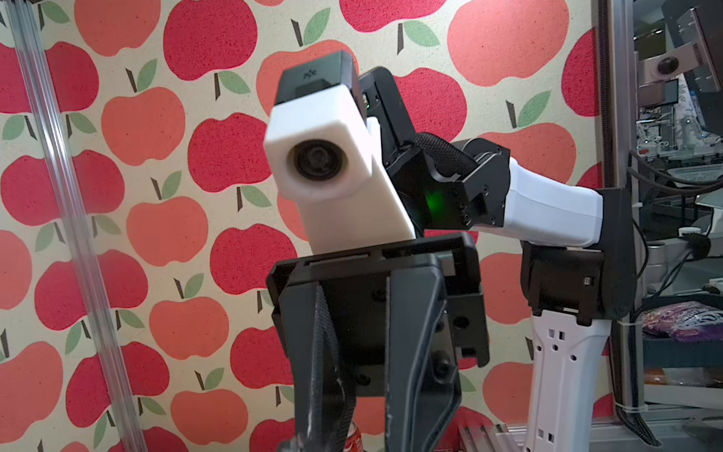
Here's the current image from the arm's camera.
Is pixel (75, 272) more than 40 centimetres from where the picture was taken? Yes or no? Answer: yes
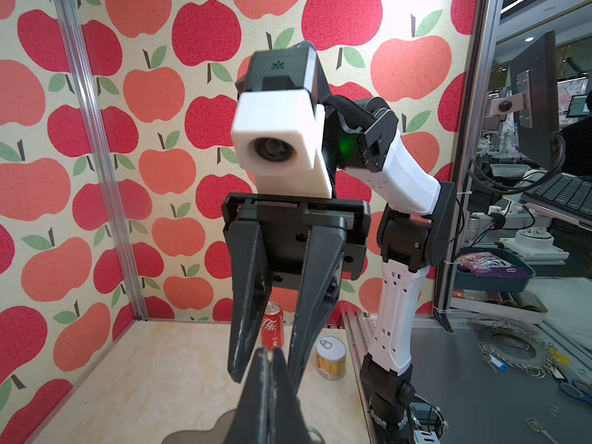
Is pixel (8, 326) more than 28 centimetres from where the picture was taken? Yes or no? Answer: yes
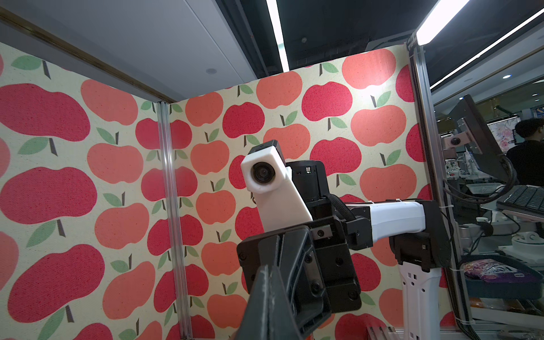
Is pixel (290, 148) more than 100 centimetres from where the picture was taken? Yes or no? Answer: no
